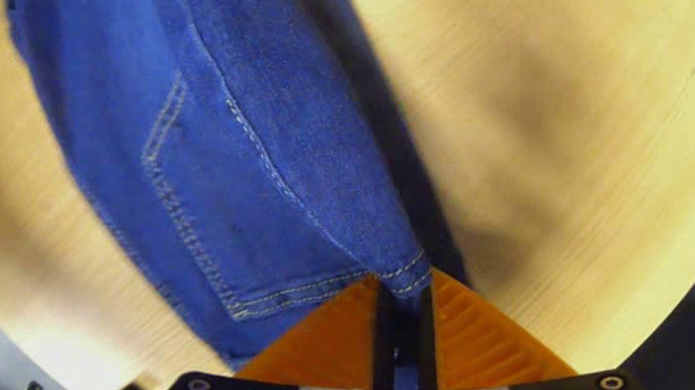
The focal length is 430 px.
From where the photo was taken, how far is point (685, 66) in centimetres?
18.3

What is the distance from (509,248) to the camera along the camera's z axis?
0.19 metres

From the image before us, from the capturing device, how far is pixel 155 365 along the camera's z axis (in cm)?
19.8

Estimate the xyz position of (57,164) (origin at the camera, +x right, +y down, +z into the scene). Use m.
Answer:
(-0.154, -0.007, 0.185)

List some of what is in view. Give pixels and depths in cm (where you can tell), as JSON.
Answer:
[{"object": "jeans", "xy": [171, 51]}, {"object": "table", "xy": [552, 12], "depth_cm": 18.3}]

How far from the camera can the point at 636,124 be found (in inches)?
7.40

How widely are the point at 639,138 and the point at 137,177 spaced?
0.843 ft

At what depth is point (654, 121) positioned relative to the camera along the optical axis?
187mm

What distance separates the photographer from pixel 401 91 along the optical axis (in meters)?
0.19

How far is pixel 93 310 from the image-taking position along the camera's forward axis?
19.6cm

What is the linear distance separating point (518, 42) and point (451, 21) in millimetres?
37

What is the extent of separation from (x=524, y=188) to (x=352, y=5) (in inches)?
5.18

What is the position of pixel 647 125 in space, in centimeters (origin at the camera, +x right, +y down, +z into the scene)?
(16.5, -3.5, 18.8)

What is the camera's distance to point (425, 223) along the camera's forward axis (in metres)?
0.19

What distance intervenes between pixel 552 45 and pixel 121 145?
22.3 cm
